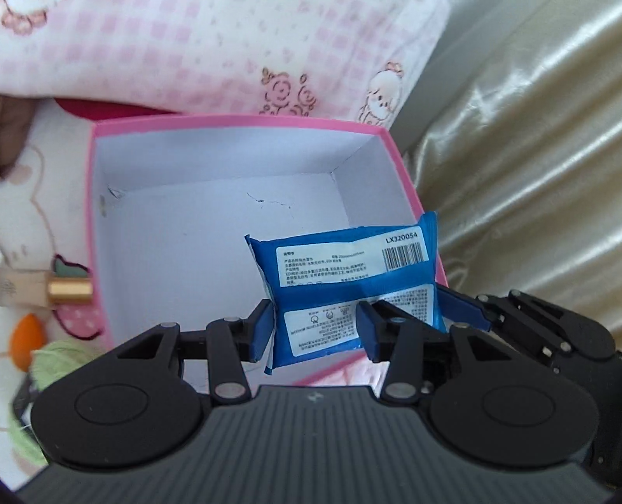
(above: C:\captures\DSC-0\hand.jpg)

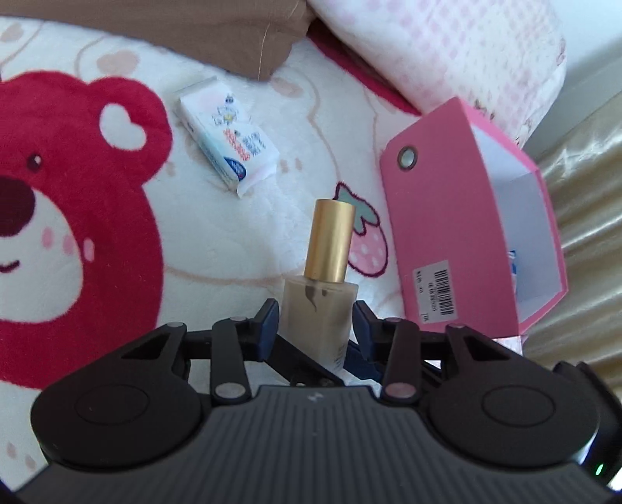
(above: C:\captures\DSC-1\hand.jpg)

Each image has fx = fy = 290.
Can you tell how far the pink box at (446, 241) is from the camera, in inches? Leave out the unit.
8.5

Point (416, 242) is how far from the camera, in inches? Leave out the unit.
9.7

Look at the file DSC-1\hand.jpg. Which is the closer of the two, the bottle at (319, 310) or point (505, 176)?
bottle at (319, 310)

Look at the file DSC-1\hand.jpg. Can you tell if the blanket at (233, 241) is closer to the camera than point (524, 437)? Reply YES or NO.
NO

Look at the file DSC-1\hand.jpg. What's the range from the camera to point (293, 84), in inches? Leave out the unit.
9.7

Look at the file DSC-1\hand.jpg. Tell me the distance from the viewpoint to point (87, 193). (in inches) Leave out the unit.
5.3

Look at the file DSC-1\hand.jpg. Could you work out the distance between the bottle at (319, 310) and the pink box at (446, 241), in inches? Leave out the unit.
5.2

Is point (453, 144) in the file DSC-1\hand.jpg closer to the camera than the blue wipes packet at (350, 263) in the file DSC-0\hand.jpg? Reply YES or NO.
NO

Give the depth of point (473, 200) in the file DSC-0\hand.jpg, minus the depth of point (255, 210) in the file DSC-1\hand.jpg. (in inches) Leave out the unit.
15.2

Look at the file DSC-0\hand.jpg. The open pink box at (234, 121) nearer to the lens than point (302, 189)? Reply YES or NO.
YES

